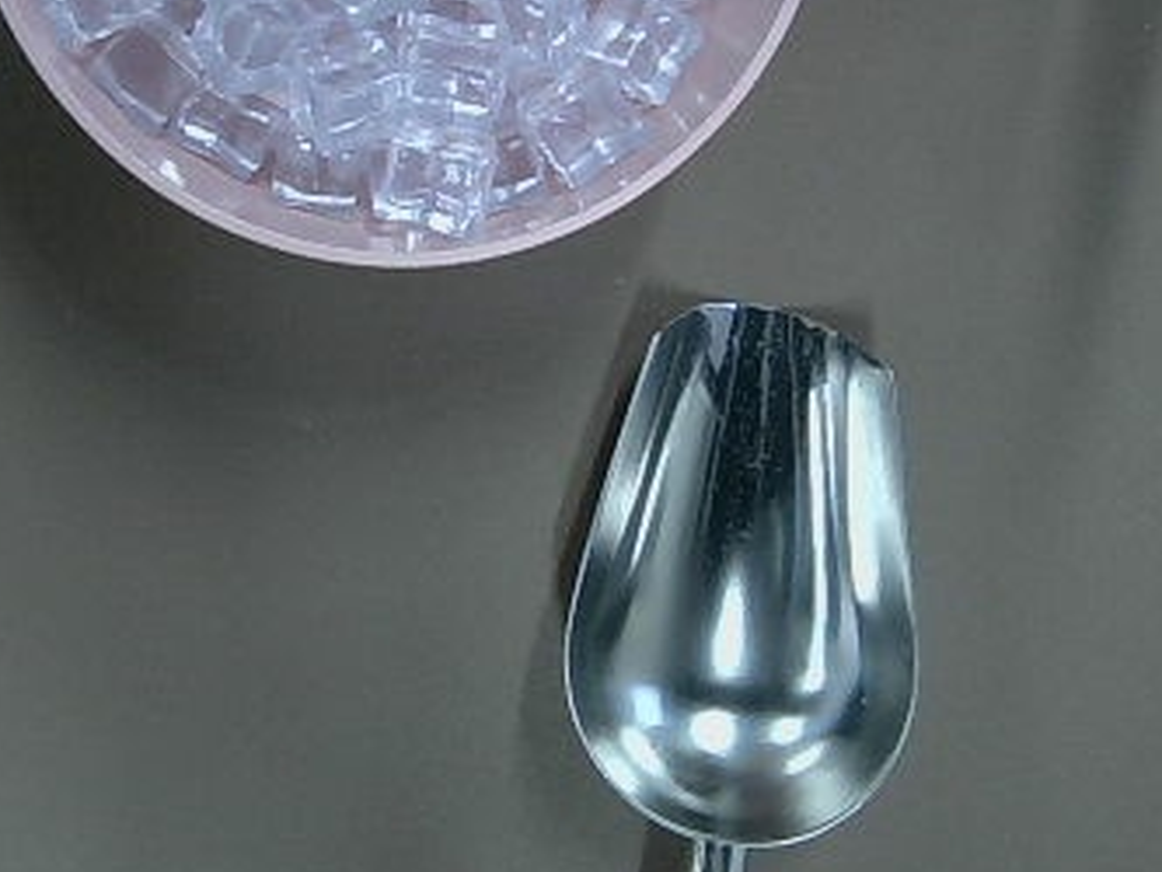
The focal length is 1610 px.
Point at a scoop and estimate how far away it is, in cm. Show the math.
Position in the image: (738, 643)
Edges: (581, 735), (902, 735)
Size in pixels = 902 - 581 = 321 px
Real size ≈ 8.8 cm
Depth = focal length * real size / size in pixels = 1610 * 8.8 / 321 = 44.1 cm
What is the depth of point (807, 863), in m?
0.483
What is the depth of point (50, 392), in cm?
46.4
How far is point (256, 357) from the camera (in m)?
0.467
